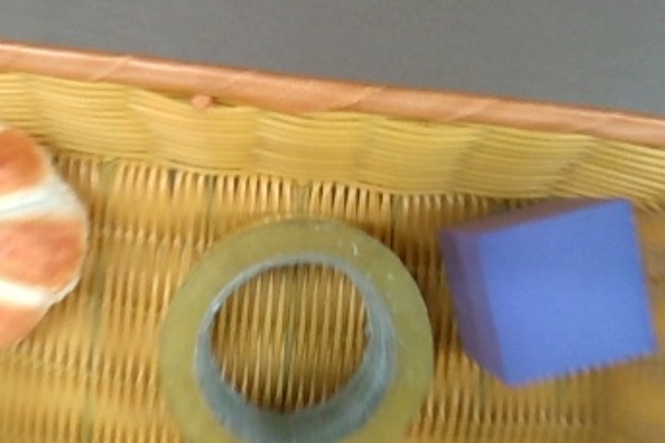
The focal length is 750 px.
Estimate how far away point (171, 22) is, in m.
0.338
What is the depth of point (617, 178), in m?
0.311
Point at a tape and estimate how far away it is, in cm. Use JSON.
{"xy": [190, 374], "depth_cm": 31.2}
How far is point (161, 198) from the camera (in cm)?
34.6
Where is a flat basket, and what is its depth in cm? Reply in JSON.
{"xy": [292, 93], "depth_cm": 28.1}
